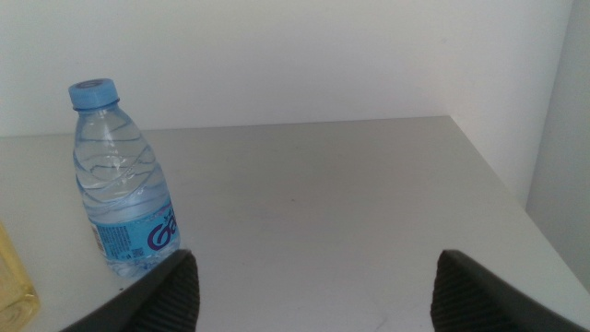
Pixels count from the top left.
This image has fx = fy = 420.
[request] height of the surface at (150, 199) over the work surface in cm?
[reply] 7.6
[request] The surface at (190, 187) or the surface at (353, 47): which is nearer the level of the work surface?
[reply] surface at (190, 187)
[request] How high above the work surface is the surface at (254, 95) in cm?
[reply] 4.6
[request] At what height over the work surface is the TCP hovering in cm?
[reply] 16.9
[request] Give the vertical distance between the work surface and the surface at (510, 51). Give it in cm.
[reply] 9.9
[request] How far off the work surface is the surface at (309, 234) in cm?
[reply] 0.0
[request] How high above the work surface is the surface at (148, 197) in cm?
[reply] 8.0
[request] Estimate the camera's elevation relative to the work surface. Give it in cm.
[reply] 25.4
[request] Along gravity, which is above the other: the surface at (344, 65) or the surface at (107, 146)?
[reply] surface at (107, 146)
